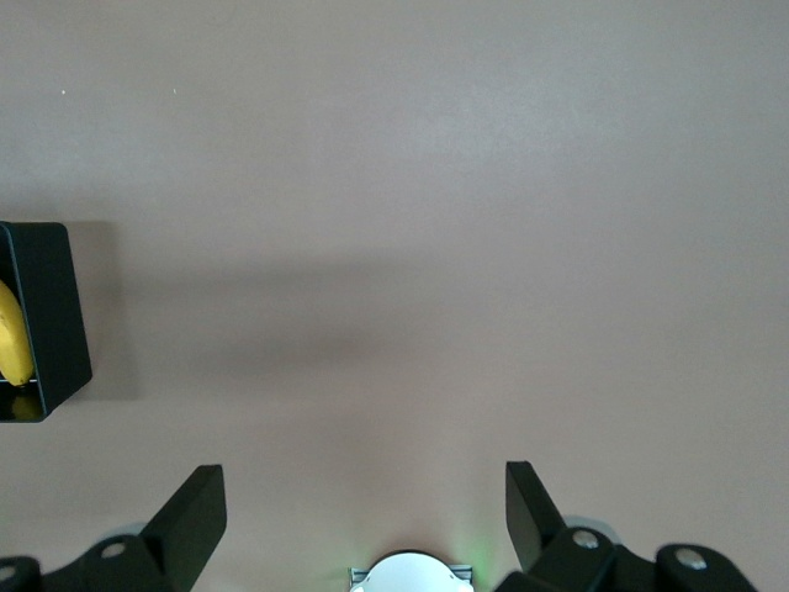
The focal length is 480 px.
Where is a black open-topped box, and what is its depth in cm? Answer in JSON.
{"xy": [37, 268], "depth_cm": 56.0}
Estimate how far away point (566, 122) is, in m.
0.565
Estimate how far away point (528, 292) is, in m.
0.614
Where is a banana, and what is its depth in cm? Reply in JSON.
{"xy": [15, 345], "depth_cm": 58.6}
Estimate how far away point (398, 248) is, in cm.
60.9
